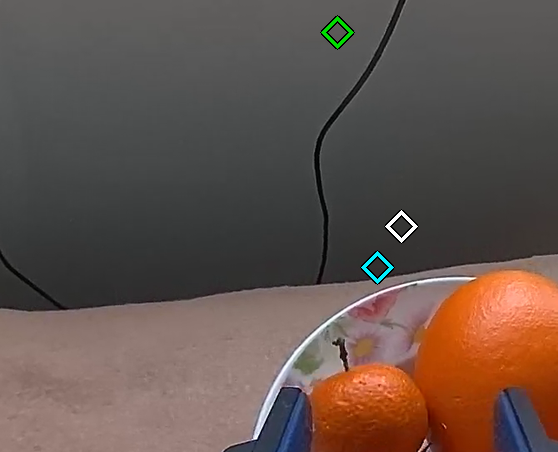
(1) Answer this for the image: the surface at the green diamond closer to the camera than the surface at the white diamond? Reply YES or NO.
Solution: YES
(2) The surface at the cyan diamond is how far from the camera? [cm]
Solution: In camera coordinates, the surface at the cyan diamond has a depth of 44.2 centimeters.
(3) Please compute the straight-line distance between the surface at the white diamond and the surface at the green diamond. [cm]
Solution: distance from the surface at the white diamond to the surface at the green diamond is roughly 18.0 centimeters
